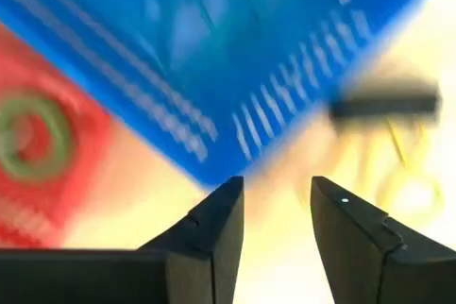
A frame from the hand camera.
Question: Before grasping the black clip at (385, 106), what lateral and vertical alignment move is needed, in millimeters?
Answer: right by 64 and up by 15

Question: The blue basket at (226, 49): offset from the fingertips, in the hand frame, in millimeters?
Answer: left by 22, up by 44 and forward by 72

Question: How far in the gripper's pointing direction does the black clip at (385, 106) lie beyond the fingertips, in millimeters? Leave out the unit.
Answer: 65

